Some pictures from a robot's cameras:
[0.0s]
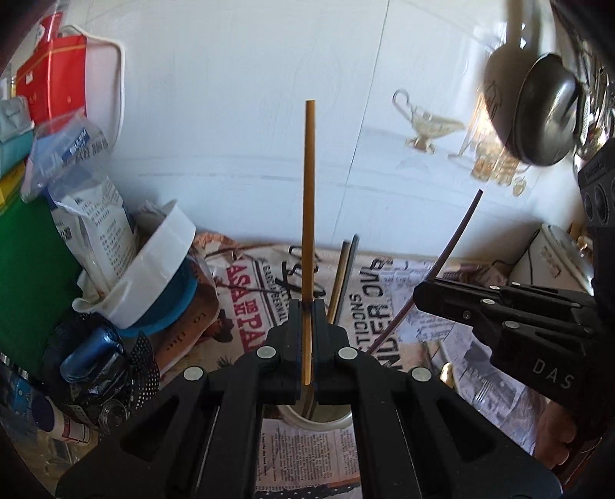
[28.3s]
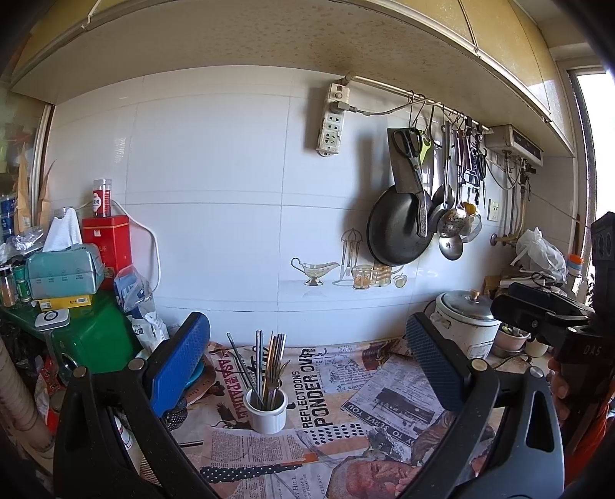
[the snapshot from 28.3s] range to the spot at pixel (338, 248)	633 mm
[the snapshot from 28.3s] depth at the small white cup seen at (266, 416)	364 mm
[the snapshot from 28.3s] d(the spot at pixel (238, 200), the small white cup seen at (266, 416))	486 mm
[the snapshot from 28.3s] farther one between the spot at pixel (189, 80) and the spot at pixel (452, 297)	The spot at pixel (452, 297)
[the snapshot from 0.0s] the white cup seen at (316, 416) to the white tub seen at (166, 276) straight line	204 mm
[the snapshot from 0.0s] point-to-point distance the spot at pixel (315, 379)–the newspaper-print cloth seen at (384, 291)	378 mm
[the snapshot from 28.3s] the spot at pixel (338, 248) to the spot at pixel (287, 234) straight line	144 mm
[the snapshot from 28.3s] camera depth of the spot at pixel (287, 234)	598 mm
